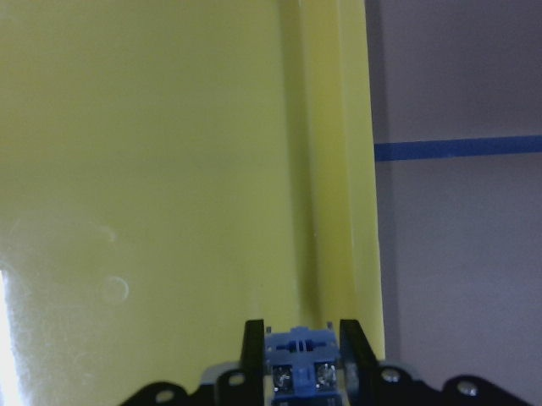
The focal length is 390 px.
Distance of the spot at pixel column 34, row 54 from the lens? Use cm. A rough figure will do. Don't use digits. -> Nineteen centimetres.
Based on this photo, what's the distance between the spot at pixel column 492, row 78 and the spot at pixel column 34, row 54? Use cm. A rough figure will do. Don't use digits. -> Twenty-four centimetres.
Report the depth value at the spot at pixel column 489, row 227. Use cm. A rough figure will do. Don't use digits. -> Twenty-three centimetres.
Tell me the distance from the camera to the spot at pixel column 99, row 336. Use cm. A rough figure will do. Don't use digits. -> Twenty centimetres.
